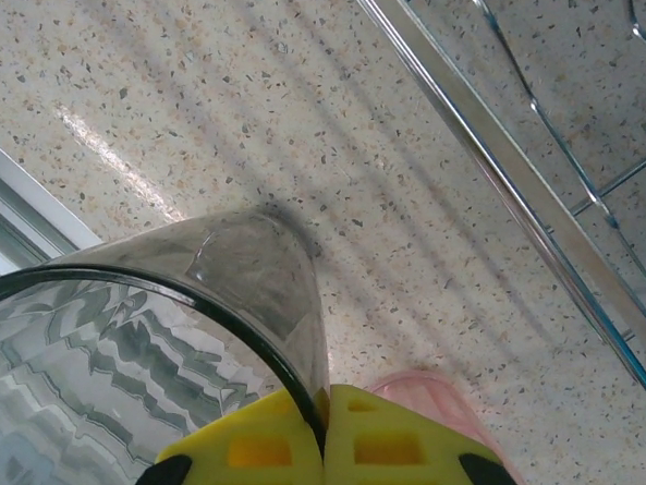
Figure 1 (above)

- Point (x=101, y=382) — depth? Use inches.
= 5.0
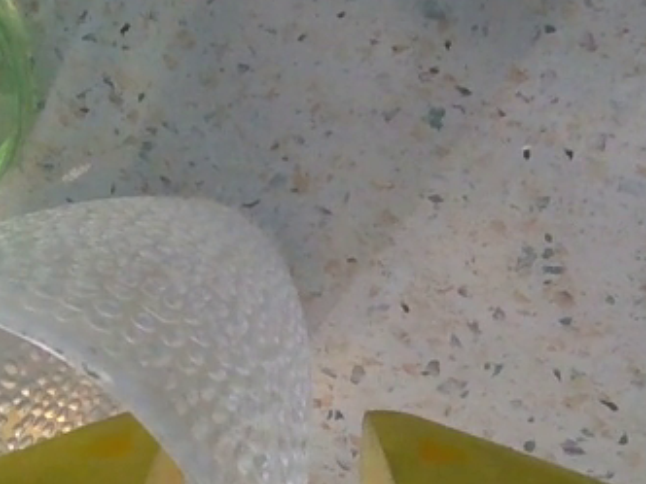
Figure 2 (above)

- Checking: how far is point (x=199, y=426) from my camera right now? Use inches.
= 3.1
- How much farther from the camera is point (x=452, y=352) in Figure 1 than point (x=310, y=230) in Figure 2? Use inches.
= 2.8
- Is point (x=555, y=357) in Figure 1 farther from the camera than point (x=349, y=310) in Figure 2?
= yep
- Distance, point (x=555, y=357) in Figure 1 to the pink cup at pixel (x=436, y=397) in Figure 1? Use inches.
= 2.7
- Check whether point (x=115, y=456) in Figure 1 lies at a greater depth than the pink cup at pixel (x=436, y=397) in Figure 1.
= nope
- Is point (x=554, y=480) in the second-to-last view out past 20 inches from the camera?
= nope
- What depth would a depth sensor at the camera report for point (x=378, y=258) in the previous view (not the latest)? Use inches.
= 8.3
